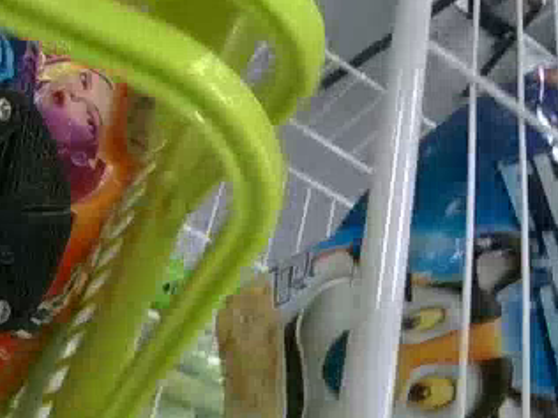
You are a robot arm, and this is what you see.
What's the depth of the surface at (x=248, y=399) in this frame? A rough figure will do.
42 cm
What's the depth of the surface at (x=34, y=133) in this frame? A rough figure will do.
16 cm
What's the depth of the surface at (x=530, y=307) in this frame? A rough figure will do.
33 cm
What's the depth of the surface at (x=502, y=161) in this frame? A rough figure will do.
36 cm
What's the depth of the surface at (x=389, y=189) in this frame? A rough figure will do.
19 cm
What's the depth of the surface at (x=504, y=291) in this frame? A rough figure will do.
34 cm
